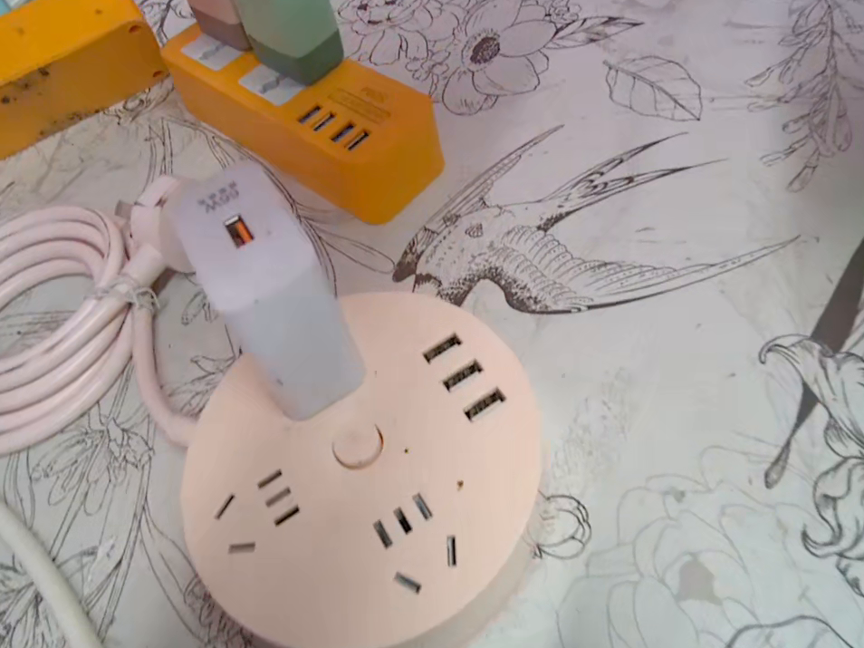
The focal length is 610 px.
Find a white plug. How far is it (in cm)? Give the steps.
Location: (264, 303)
Opposite edges: (221, 316), (319, 260)
Apparent size = √((319 − 221)² + (316 − 260)²) = 113 px
True size ≈ 2.6 cm
Depth = focal length × true size ÷ apparent size = 610 × 2.6 ÷ 113 = 14.0 cm
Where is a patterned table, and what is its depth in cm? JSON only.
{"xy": [699, 67], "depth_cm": 29.3}
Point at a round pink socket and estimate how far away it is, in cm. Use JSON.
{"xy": [369, 527], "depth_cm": 16.5}
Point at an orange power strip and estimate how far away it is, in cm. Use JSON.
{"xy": [312, 123], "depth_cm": 25.7}
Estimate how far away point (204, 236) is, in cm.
15.1
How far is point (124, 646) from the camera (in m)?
0.18
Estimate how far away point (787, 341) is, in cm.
21.1
